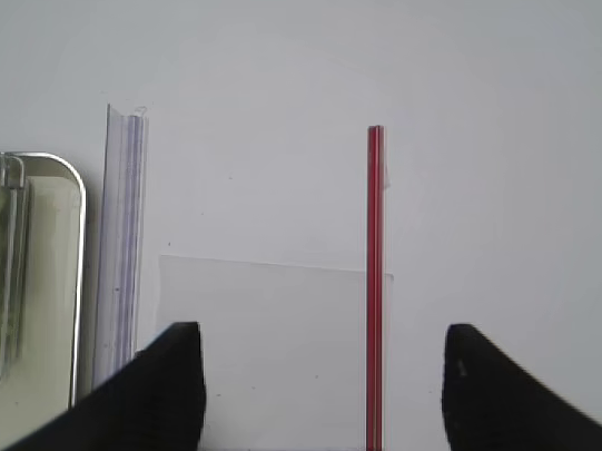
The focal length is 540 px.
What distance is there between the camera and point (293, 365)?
360 mm

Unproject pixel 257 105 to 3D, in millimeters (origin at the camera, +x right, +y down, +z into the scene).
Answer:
(-30, -83, 376)

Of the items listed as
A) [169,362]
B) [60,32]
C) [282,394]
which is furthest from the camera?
[60,32]

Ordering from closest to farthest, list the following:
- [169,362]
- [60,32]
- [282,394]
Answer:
[169,362] → [282,394] → [60,32]

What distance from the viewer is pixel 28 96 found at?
1.244 ft

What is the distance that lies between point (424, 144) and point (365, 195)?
0.054 meters

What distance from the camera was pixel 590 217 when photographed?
1.193 ft

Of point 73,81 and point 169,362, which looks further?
point 73,81

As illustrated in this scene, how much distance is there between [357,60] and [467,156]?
101 mm

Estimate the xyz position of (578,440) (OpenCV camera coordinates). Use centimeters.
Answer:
(3.8, 2.9, 7.4)

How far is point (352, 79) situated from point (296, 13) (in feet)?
0.200

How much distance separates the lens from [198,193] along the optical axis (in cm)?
37.1

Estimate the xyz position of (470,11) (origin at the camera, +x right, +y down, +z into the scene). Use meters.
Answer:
(0.119, -0.151, 0.378)

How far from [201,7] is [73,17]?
0.088 metres

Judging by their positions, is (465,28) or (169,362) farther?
(465,28)

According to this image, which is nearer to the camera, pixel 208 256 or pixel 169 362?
pixel 169 362

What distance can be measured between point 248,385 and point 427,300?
13.1 centimetres

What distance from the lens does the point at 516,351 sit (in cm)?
35.7

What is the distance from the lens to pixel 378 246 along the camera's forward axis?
0.365 metres

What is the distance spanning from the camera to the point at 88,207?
37.0cm

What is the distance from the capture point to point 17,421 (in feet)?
1.179

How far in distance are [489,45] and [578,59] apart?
0.063 metres

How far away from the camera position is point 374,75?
376mm
